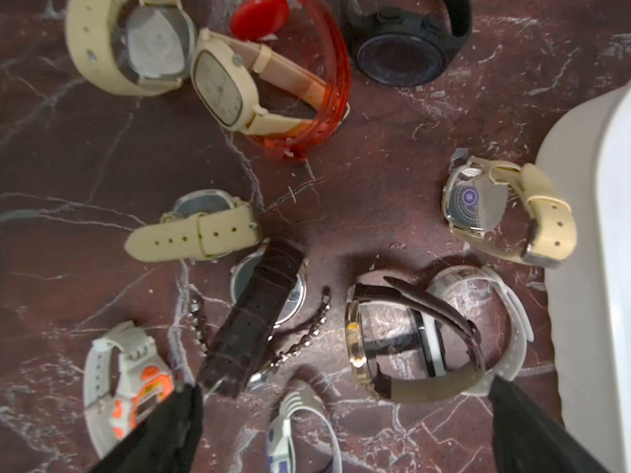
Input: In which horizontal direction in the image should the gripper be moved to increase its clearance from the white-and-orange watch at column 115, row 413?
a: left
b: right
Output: b
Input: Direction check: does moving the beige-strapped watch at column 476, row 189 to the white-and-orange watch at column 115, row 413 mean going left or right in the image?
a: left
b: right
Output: a
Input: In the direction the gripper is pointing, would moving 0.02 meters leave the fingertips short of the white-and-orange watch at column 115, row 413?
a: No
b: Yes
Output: b
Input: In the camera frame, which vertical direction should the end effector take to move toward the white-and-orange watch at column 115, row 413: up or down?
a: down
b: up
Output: a
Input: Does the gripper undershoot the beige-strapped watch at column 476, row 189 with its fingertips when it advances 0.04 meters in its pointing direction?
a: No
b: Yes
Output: b
